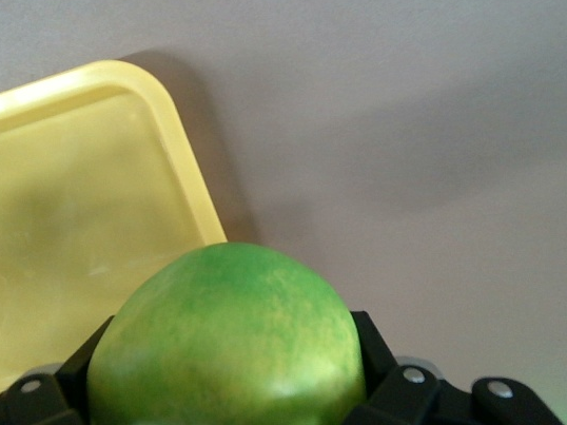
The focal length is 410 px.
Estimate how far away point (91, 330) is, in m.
0.33
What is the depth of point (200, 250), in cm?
13.2
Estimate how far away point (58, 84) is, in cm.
23.2
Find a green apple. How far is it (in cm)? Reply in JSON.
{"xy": [236, 335], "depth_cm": 10.2}
